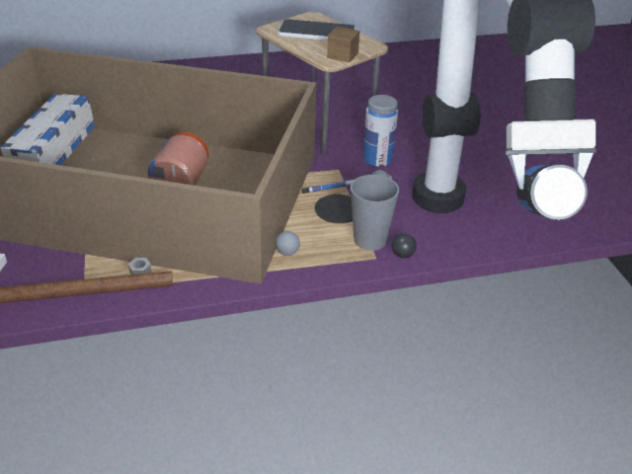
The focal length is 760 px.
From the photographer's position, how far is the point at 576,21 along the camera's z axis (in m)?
0.919

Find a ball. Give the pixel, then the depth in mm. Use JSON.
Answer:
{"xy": [404, 245], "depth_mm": 1282}

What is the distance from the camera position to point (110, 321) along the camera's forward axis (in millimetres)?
1175

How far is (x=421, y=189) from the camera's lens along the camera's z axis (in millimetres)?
1416

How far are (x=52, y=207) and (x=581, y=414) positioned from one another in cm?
139.2

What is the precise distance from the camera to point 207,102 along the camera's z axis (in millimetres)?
1517

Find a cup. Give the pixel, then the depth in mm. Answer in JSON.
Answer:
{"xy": [372, 213], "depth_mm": 1263}

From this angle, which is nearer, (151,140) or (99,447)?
(151,140)

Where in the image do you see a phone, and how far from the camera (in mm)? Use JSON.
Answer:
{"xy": [308, 29], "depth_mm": 1553}

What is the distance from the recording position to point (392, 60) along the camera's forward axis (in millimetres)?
1930

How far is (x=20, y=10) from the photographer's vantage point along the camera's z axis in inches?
68.39

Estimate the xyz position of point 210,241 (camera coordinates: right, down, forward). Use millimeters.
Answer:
(-168, 7, 1215)

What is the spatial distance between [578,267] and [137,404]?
1399 mm

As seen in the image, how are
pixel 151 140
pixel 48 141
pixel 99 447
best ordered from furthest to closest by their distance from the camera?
1. pixel 99 447
2. pixel 151 140
3. pixel 48 141

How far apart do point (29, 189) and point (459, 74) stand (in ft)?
2.412

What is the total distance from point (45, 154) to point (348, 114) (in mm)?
659

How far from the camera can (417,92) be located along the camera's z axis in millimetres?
1797

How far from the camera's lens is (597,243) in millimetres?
1358

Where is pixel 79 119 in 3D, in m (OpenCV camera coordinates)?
(-0.471, -0.233, 1.509)

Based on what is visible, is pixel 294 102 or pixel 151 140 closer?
pixel 294 102
